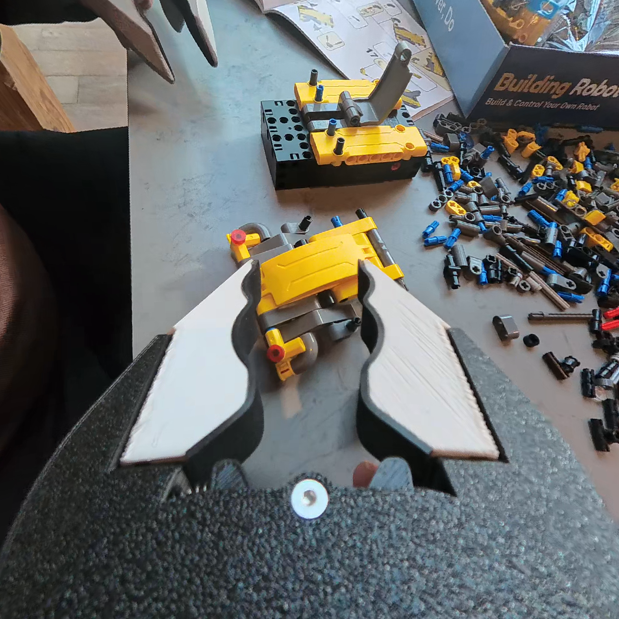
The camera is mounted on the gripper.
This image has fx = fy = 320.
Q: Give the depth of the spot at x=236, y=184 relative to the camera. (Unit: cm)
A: 20.8 cm.
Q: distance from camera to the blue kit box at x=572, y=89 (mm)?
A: 244 mm.
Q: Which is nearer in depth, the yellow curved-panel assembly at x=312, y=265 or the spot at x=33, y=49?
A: The yellow curved-panel assembly at x=312, y=265.
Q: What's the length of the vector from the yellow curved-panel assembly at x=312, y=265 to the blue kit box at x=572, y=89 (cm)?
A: 27.4 cm.
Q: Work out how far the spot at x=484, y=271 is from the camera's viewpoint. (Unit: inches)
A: 7.9 in.
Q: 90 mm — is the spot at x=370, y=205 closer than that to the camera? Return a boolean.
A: False
